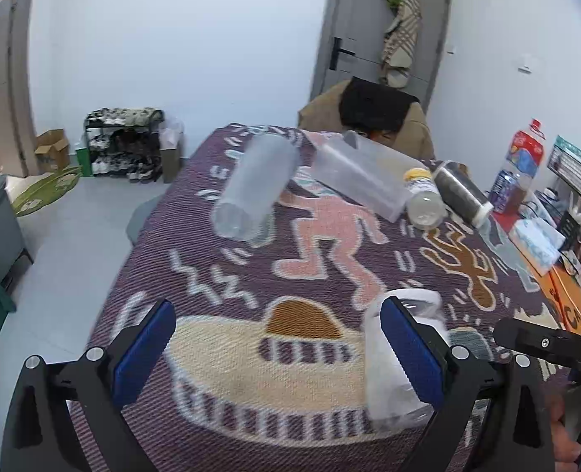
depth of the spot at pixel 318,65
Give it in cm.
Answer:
The camera is 141.4 cm from the spot at pixel 318,65.
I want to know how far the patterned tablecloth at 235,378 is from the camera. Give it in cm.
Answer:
It's 17.2 cm away.
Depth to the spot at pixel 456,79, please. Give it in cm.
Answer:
Maybe 118.7 cm.
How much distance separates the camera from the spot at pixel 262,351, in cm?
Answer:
The depth is 19.5 cm.
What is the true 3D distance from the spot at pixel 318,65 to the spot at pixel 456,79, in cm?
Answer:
Roughly 94.5 cm in a straight line.
